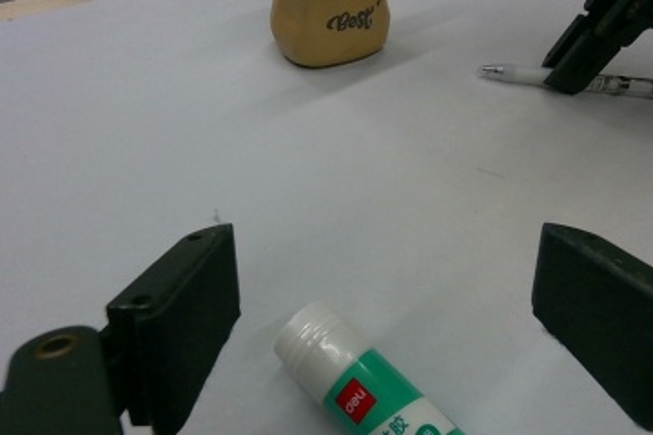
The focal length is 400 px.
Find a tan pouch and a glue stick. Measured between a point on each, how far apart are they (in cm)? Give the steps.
Tan pouch: at (331, 31), depth ≈ 25.5 cm
Glue stick: at (343, 372), depth ≈ 12.4 cm
Offset in the image plane ≈ 17.0 cm
Depth offset = 25.5 - 12.4 = 13.1 cm
Distance = √(offset in the image plane² + depth offset²) = √(17.0² + 13.1²) = 21.5 cm
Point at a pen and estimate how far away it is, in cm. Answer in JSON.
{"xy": [614, 86], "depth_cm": 26.2}
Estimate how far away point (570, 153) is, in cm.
23.1
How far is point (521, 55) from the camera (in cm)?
29.9
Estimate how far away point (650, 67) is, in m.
0.293
